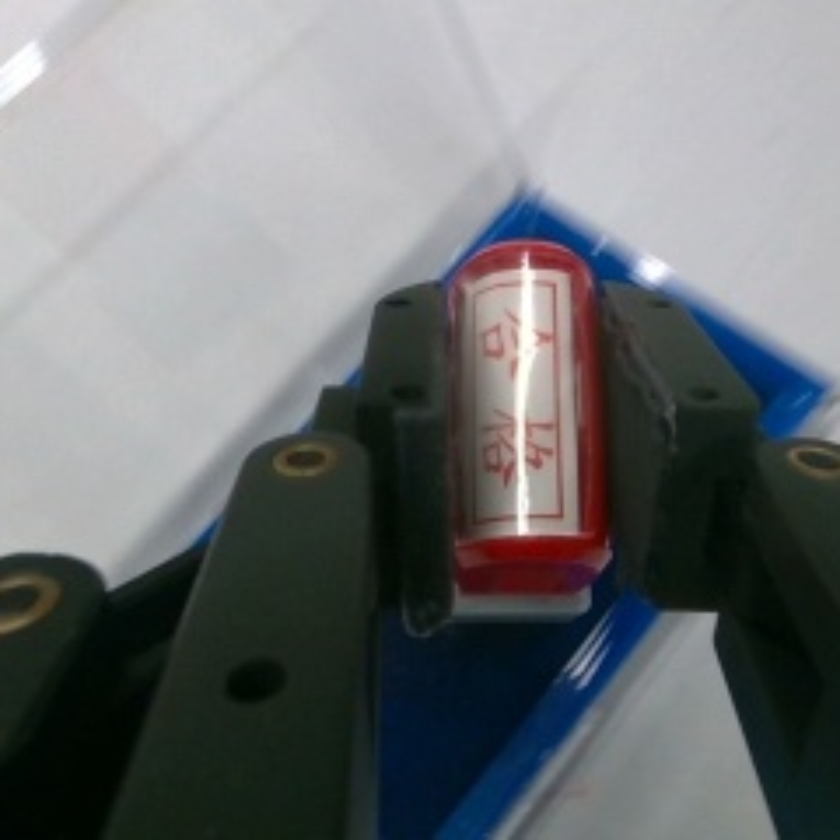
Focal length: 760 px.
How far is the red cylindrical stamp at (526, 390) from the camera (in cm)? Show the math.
Physical span ≈ 4.9 cm
Edge pixels: (521, 242), (533, 592)
Span in pixels = √((533 − 521)² + (592 − 242)²) = 350 px
Depth = focal length × physical span / span in pixels = 760 × 4.9 / 350 = 10.6 cm
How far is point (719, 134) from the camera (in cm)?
20.2
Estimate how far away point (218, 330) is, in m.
0.197
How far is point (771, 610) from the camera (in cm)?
7.7
